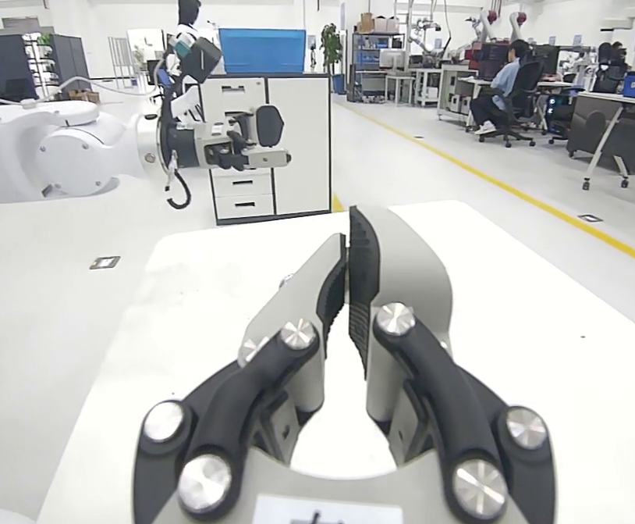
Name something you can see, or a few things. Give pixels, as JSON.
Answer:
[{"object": "key", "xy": [286, 283]}]

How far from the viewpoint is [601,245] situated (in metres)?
1.972

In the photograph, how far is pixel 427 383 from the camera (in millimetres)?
76

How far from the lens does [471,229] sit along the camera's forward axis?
2.071ft

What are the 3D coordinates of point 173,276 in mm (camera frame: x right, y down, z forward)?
(-219, 21, 576)

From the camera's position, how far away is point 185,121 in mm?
476

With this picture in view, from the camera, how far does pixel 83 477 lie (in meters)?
0.302

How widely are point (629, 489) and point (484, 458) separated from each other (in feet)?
0.985

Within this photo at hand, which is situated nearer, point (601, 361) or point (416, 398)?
point (416, 398)

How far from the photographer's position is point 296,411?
88 mm

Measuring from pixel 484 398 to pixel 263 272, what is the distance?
50.2 cm

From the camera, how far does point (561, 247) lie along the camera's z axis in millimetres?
1973

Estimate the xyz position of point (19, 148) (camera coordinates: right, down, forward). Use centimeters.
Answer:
(-33.3, -12.5, 39.8)

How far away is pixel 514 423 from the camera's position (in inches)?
2.74

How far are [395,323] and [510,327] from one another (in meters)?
0.388

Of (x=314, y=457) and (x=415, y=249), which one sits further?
(x=314, y=457)

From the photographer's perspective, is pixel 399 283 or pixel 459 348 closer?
pixel 399 283
